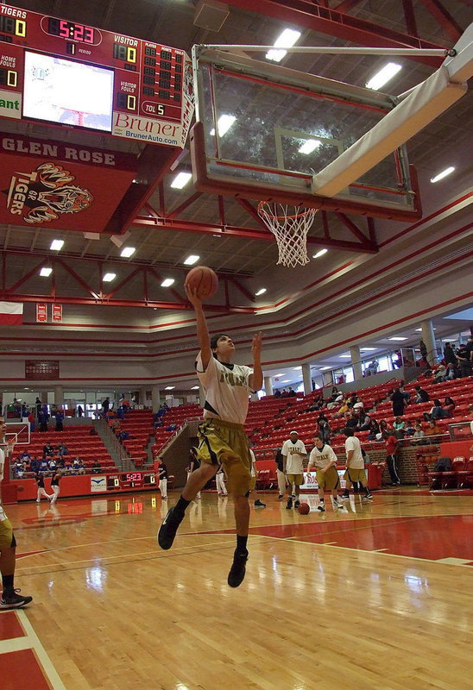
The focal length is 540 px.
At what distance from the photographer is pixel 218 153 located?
683 centimetres

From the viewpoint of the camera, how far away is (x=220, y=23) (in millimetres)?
9797

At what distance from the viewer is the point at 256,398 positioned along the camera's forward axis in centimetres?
3212

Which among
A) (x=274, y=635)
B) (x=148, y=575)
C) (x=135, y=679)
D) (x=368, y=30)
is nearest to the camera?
(x=135, y=679)

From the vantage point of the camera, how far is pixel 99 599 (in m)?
4.59

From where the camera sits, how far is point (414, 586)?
416 cm

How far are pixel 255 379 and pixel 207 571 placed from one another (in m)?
2.51

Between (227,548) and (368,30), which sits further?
(368,30)

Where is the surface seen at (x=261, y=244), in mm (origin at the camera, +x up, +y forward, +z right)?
(4364, 23531, 1105)

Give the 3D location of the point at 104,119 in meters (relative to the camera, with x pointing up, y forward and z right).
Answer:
(3.53, 8.48, -2.06)

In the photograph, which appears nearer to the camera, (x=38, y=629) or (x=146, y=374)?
(x=38, y=629)

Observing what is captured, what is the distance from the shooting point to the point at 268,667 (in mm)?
2756

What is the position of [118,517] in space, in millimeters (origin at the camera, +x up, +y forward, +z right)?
(-4082, 12789, -2779)

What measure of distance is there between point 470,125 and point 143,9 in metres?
10.1

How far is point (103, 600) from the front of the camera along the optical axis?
455 cm

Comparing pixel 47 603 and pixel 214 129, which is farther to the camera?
pixel 214 129

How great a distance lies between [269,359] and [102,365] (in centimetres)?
948

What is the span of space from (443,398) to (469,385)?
33.9 inches

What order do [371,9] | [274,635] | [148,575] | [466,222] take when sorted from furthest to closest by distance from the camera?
[466,222], [371,9], [148,575], [274,635]

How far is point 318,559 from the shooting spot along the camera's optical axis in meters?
5.69

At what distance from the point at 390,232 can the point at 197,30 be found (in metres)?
10.6

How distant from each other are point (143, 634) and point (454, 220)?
699 inches

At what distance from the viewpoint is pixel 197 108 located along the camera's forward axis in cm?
682
